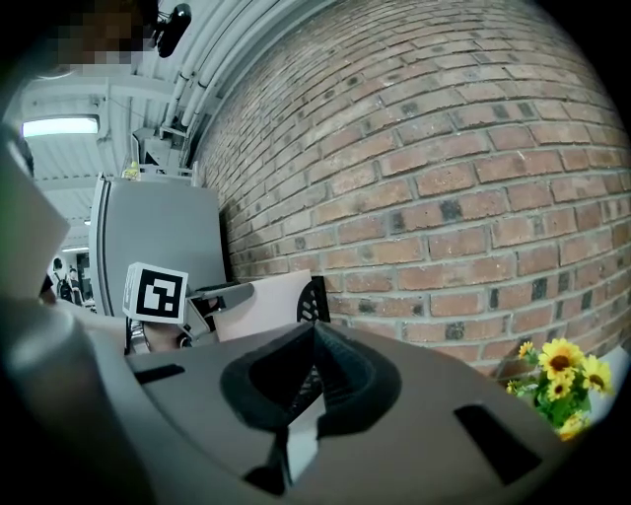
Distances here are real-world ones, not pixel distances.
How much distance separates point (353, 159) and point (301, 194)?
0.170 metres

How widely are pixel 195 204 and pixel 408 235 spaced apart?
2.548 ft

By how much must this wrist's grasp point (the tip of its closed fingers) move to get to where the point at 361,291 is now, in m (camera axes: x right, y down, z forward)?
(0.112, 0.039, 0.219)

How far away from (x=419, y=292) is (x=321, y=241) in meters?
0.250

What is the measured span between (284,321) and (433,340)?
31.5cm

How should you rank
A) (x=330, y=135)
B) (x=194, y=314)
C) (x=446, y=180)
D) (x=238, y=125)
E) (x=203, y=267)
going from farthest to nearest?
(x=238, y=125), (x=203, y=267), (x=330, y=135), (x=446, y=180), (x=194, y=314)

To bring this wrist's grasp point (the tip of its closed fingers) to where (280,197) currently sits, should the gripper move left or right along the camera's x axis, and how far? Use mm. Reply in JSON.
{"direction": "left", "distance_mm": 105}

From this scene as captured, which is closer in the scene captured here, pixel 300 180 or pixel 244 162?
pixel 300 180

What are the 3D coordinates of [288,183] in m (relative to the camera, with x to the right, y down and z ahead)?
(-0.083, -0.207, 0.432)

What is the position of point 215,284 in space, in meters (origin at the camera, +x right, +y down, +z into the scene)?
(-0.437, 0.146, 0.573)

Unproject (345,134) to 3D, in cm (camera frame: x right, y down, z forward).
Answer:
(7.4, -28.7, 30.7)

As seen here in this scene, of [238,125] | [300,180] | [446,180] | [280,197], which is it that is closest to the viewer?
[446,180]

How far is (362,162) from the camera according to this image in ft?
0.967

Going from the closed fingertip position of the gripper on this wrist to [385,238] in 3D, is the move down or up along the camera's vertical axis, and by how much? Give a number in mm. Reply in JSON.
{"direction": "up", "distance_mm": 80}

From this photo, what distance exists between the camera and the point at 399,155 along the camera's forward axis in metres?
0.247

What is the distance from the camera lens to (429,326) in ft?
0.787

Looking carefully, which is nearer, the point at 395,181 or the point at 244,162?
the point at 395,181

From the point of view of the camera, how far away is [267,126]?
476 mm

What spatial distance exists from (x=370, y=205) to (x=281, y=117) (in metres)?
0.476

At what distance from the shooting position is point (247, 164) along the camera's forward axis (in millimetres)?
566

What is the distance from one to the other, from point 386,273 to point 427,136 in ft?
0.961

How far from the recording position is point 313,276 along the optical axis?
1.282 ft

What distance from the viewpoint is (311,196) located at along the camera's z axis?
0.386 meters

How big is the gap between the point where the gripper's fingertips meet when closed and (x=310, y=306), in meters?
0.237

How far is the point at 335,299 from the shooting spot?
1.205 ft

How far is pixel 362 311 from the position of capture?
0.327 metres

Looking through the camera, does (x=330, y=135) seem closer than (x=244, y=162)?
Yes
